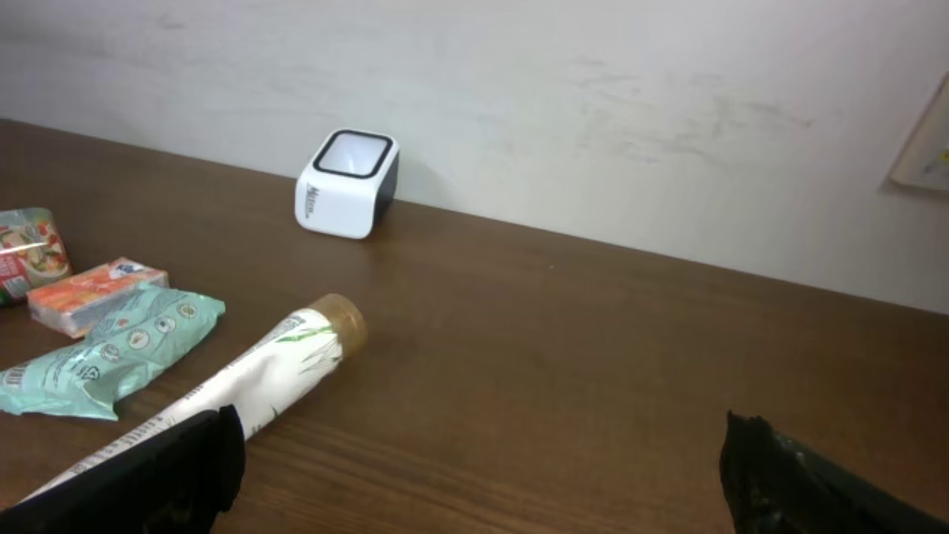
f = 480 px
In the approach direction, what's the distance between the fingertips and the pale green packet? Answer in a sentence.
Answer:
Counting only the direction the gripper points, the pale green packet is ahead of the jaw tips by 118 millimeters.
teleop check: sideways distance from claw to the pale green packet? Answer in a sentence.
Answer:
The horizontal offset in the image from the tool tip to the pale green packet is 200 millimeters to the left.
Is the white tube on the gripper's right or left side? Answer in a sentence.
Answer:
Relative to the end effector, the white tube falls on the left.
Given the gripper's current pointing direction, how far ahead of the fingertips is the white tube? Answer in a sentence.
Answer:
The fingertips would come level with the white tube after a forward move of 162 millimeters.
